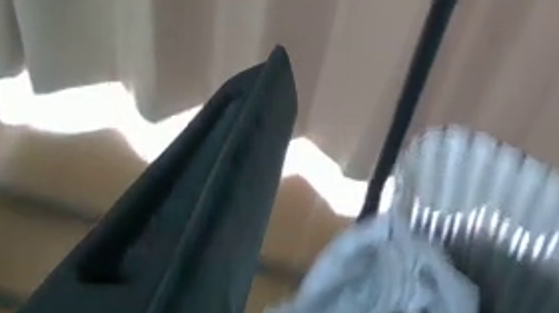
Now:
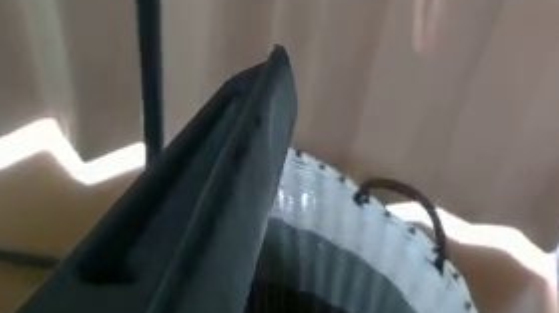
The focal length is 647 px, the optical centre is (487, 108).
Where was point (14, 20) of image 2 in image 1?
[214, 4]
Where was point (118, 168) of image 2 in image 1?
hidden
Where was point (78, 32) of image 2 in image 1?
[274, 21]
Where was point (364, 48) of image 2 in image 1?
[551, 65]
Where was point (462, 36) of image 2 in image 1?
out of view
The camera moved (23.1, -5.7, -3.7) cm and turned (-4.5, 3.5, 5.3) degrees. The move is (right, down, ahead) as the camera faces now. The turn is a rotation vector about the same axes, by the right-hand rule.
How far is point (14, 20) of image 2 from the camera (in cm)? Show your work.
Same point in image 1: (214, 4)
Lens distortion: too large to triangulate
Estimated depth ≈ 96.4 cm
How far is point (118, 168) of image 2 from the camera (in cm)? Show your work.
Same point in image 1: hidden, so can't triangulate
Estimated depth ≈ 110.7 cm
